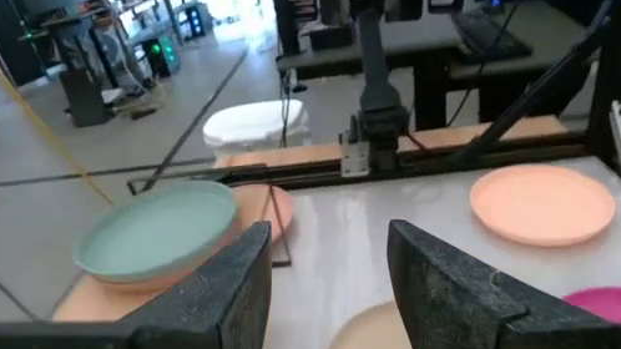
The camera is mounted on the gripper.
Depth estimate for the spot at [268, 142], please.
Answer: 149.0 centimetres
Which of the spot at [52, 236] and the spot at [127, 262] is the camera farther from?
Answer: The spot at [52, 236]
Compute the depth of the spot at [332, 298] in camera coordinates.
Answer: 54.6 centimetres
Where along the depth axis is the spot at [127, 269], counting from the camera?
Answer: 42.5 centimetres
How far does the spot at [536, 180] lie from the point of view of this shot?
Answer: 67.2 centimetres
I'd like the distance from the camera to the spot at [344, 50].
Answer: 102.9 centimetres
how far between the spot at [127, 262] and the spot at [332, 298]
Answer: 26.5 centimetres
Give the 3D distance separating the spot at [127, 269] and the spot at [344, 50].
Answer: 78.7 centimetres
